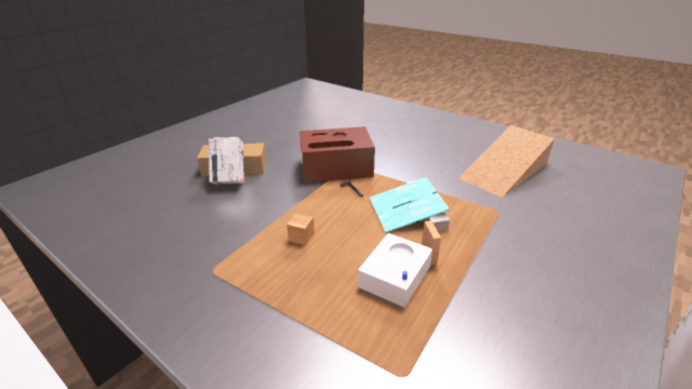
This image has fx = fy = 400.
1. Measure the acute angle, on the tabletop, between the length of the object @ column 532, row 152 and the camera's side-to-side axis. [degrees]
43°
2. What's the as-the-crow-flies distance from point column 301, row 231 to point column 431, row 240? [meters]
0.197 m
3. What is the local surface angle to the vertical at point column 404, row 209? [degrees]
74°
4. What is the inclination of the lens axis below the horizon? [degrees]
33°
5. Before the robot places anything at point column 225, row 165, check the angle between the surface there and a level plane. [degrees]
52°
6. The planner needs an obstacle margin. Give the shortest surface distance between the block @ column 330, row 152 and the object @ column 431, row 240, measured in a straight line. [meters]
0.223 m
